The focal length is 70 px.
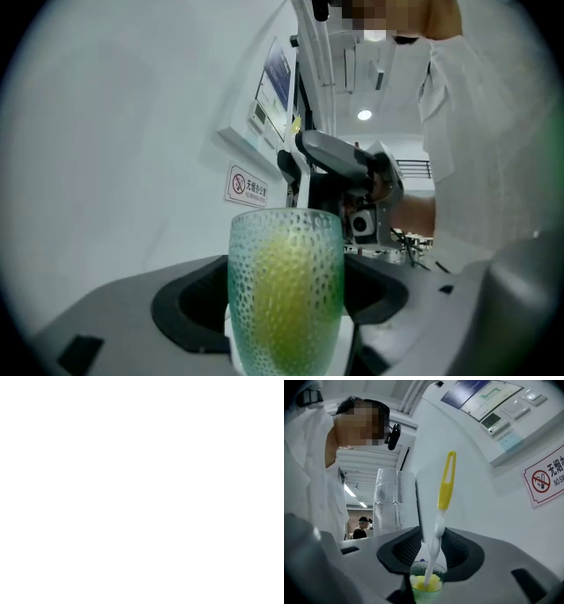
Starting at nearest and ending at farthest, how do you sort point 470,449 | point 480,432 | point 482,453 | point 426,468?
point 480,432
point 482,453
point 470,449
point 426,468

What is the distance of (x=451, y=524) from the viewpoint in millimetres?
345

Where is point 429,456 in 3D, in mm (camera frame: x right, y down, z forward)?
(45, -303, 596)

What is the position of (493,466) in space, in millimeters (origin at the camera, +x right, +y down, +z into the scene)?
(245, -92, 186)

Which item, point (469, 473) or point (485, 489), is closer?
point (485, 489)

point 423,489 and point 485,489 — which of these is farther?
point 423,489

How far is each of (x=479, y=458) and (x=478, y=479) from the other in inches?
3.77

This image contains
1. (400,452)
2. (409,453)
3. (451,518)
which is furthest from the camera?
(400,452)

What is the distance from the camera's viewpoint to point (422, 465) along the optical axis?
70.1 cm

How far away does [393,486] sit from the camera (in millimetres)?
629

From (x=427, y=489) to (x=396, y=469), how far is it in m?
1.60

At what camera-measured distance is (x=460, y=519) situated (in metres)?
0.30

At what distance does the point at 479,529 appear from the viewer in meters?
0.22

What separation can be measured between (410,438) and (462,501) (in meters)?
1.22

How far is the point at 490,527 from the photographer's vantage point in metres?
0.19

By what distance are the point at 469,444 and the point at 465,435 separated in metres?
0.07

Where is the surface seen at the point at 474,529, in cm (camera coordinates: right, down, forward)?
(20.3, 15.4, 24.2)

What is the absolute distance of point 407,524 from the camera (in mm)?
556

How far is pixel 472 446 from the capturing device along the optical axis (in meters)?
0.26

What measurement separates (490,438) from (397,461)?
1.88 m

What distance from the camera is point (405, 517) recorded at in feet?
1.88

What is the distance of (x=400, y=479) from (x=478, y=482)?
62.9 cm

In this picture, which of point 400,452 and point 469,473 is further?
point 400,452
